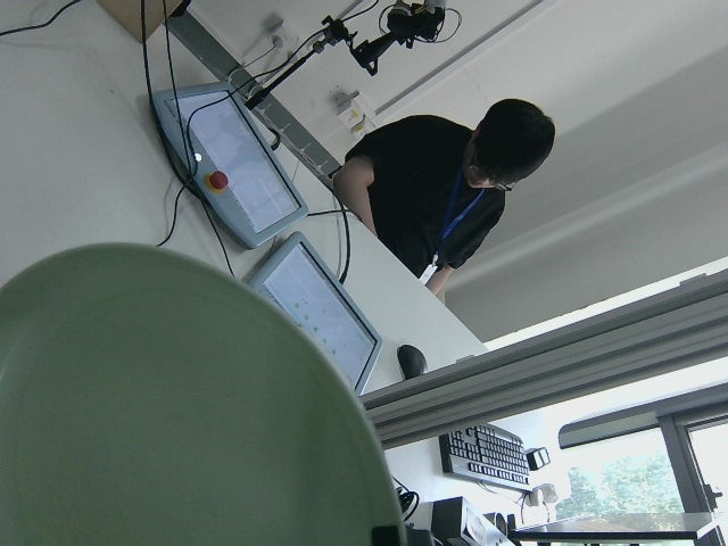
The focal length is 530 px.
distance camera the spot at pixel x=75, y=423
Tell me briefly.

Roughly 20 cm from the viewpoint.

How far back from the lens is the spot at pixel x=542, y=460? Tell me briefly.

162 cm or so.

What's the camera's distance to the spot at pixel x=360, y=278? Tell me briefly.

Estimated at 119 cm.

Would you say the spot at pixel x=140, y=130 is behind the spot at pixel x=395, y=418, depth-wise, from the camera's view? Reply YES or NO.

YES.

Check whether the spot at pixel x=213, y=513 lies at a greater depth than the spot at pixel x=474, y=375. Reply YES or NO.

NO.

